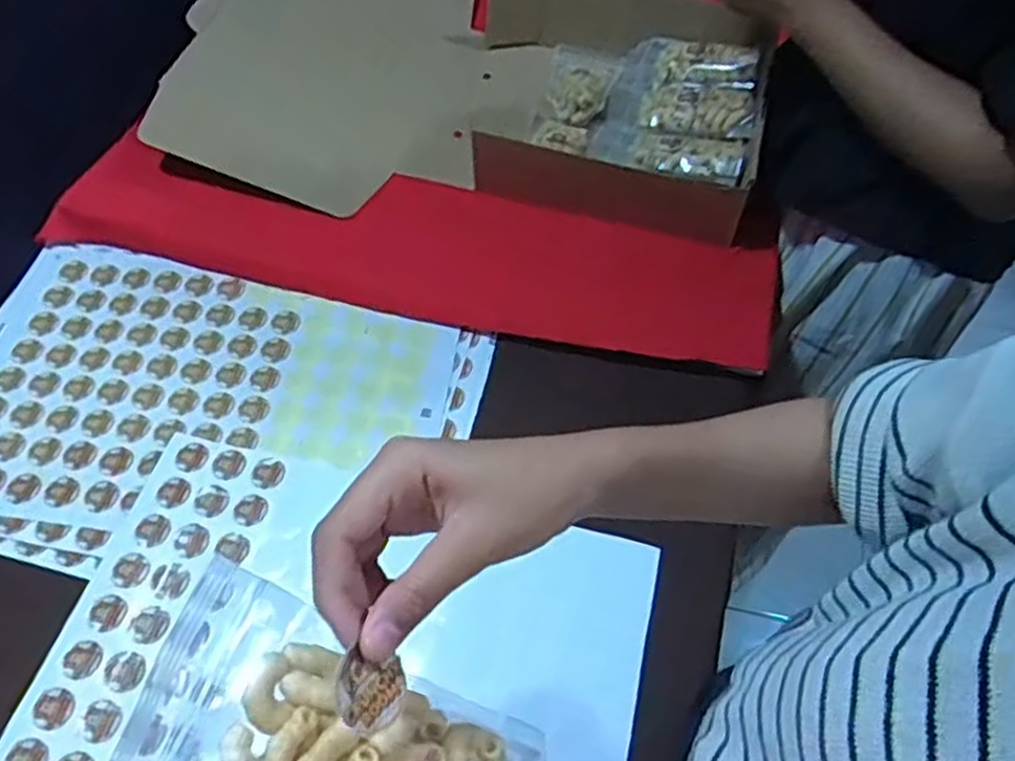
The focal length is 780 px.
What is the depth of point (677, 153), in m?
0.88
